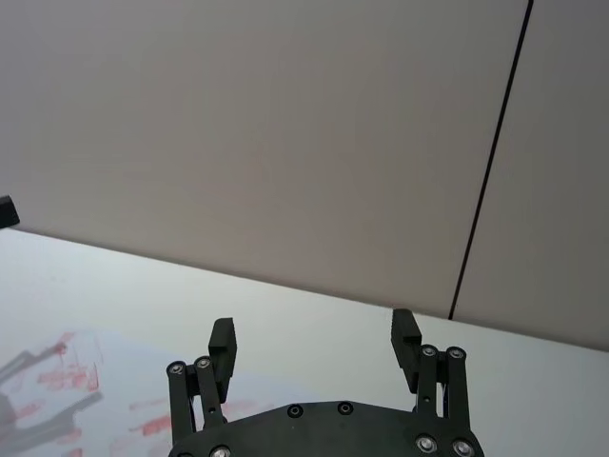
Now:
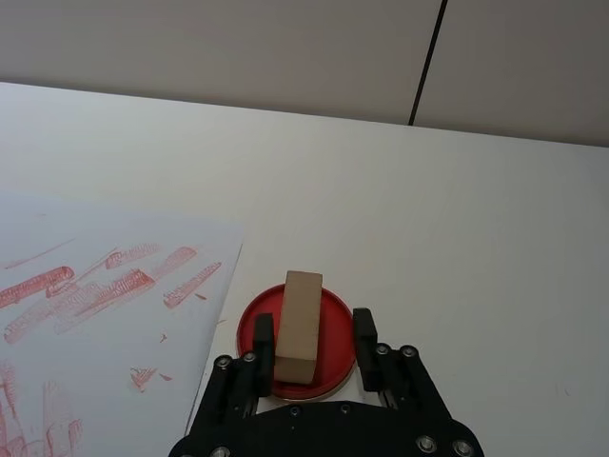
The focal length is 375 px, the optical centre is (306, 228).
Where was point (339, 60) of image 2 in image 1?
[387, 262]
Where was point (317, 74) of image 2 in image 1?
[370, 270]
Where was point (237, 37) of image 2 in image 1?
[314, 239]
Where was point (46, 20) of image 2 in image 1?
[187, 215]
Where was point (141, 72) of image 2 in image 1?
[240, 253]
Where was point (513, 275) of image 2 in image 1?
out of view
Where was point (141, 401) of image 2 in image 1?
out of view
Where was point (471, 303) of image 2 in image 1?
out of view
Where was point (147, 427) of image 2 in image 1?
out of view
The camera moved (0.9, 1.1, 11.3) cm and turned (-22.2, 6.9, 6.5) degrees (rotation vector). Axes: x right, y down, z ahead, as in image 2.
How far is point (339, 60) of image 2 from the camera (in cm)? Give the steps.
In image 1: (387, 262)
Lens distortion: small
Without the rotation = (387, 262) rotated by (22.2, -6.9, -6.5) degrees = (338, 107)
Parallax in y = 107 - 60 = 47 px
Pixels from centre = 107 - 228 = -121 px
Depth = (focal length · move down - pixels from centre · move ahead) / parallax = (375 · 1.1 - (-121) · 11.3) / 47 = (412.5 - (-1367.3)) / 47 = 1779.8 / 47 = 37.9 cm
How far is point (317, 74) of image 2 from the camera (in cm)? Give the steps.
In image 1: (370, 270)
Lens distortion: small
Without the rotation = (370, 270) rotated by (22.2, -6.9, -6.5) degrees = (321, 117)
Parallax in y = 117 - 74 = 43 px
Pixels from centre = 117 - 228 = -111 px
Depth = (focal length · move down - pixels from centre · move ahead) / parallax = (375 · 1.1 - (-111) · 11.3) / 43 = (412.5 - (-1254.3)) / 43 = 1666.8 / 43 = 38.8 cm
